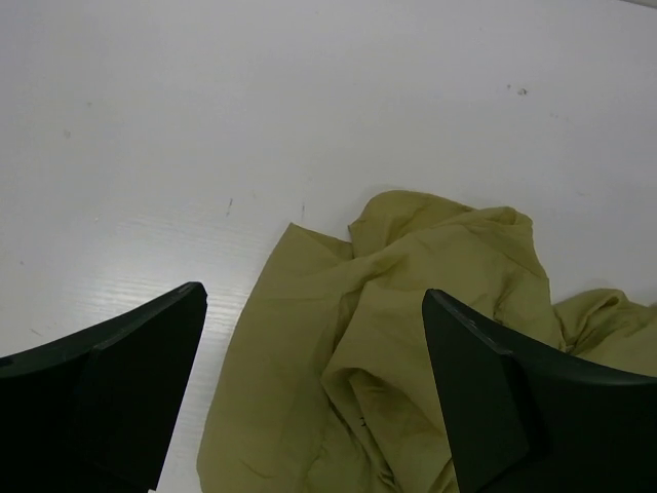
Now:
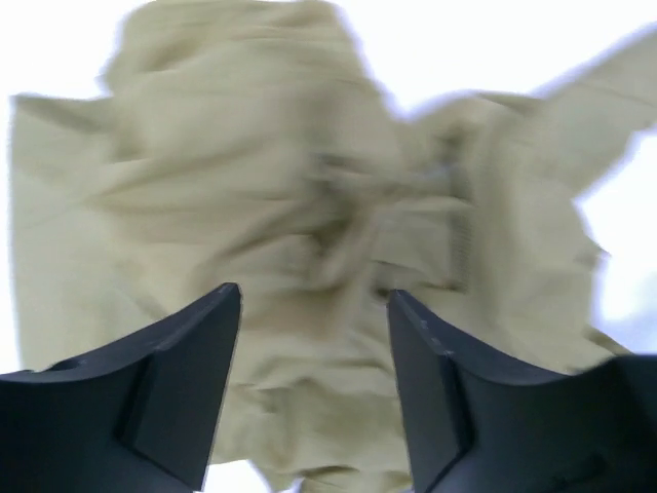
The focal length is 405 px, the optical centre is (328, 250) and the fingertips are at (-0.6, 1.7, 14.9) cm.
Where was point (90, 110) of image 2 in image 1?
[339, 245]
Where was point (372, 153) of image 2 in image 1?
[534, 323]
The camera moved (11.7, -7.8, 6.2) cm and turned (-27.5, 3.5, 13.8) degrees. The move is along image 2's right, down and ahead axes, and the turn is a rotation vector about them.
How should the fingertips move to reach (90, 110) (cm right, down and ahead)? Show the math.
Match in image 1: (339, 245)
Lens distortion: small
Corrected for the turn = (339, 245) rotated by (27.5, -3.5, -13.8) degrees = (286, 35)
Disparity in x = 286 − 90 = 196 px
Pixels from centre = 286 − 328 = -42 px
Depth = (focal length × move right − pixels from centre × move ahead) ÷ disparity = (405 × 11.7 − (-42) × 6.2) ÷ 196 = (4738.5 − (-260.4)) ÷ 196 = 4998.9 ÷ 196 = 25.5 cm
Right of the camera ≈ -15.2 cm
Down from the camera ≈ -8.9 cm
Offset = (right, down, depth) − fingertips = (-15.2, -8.9, 25.5) − (-0.6, 1.7, 14.9) = (-14.6, -10.6, 10.6) cm
Between the fingers? no
